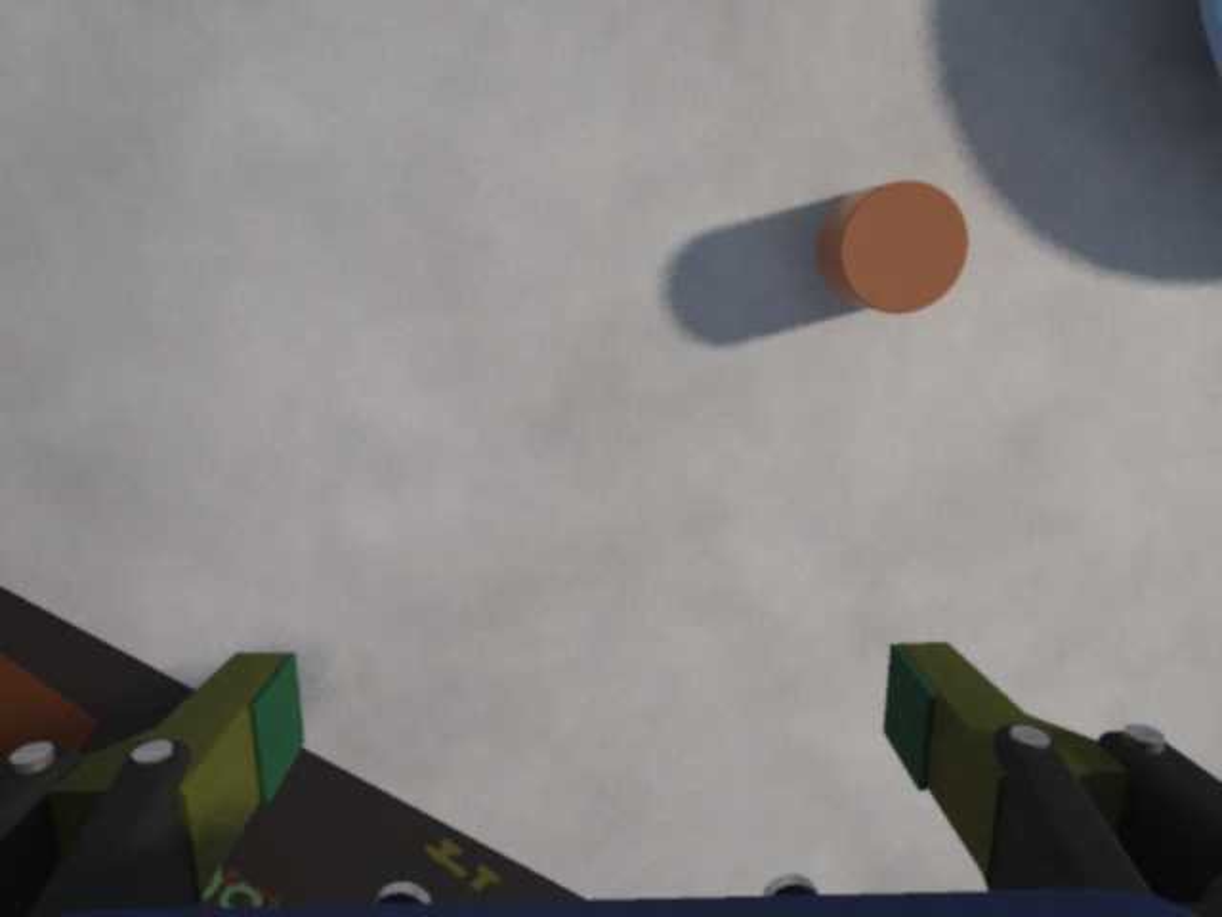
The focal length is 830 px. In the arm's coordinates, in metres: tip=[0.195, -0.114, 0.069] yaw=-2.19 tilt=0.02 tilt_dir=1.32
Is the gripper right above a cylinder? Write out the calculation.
Cylinder: pixel (892, 247)
Spot straight below the gripper: (599, 534)
Gap right in the picture ≈ 0.064 m
Gap up in the picture ≈ 0.072 m
Picture right, in the arm's axes = (cos(yaw), sin(yaw)) = (cos(-2.19), sin(-2.19)) = (-0.580, -0.814)
Picture up, in the arm's axes = (-sin(yaw), cos(yaw)) = (0.814, -0.580)
Move = gap right × picture right + gap up × picture up = 0.064 × (-0.580, -0.814) + 0.072 × (0.814, -0.580) = (0.021, -0.094) m
Goal = tip + move = (0.195, -0.114) + (0.021, -0.094) = (0.216, -0.208) m
Distance to move = √(0.021² + (-0.094)²) = 0.096 m
Lined up (within 0.02 m)? 0.096 ≥ 0.02, so no
